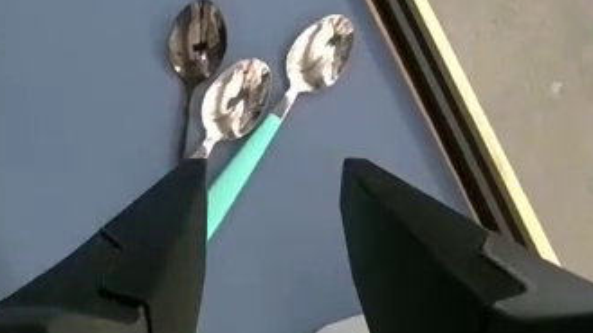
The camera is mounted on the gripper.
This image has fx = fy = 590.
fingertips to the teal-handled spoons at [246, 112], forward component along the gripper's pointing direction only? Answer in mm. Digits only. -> 262
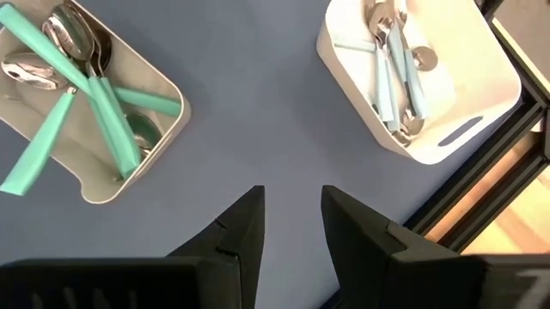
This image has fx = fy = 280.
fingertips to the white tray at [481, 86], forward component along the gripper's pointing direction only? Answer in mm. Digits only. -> 232
